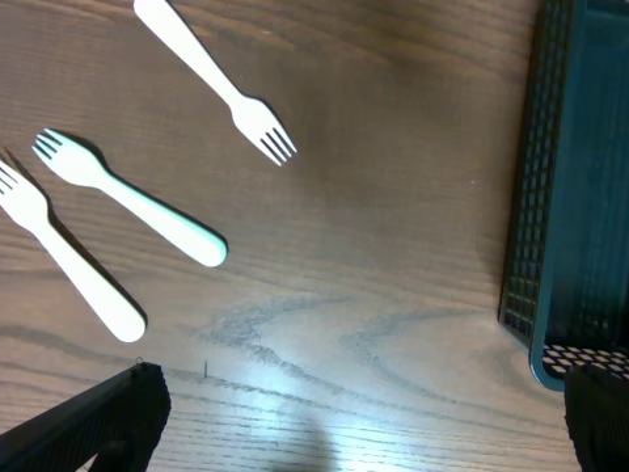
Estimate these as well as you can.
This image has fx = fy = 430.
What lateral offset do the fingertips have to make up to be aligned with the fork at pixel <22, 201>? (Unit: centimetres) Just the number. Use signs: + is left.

24.1

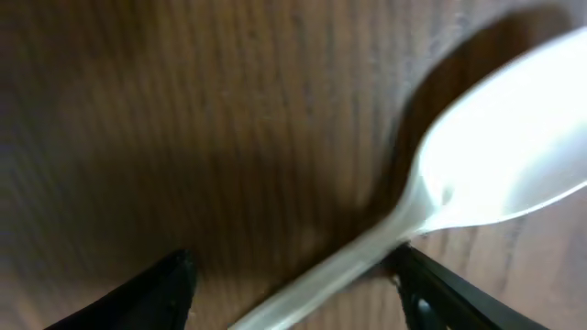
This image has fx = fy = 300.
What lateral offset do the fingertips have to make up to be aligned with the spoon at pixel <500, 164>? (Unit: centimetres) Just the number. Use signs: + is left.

-5.5

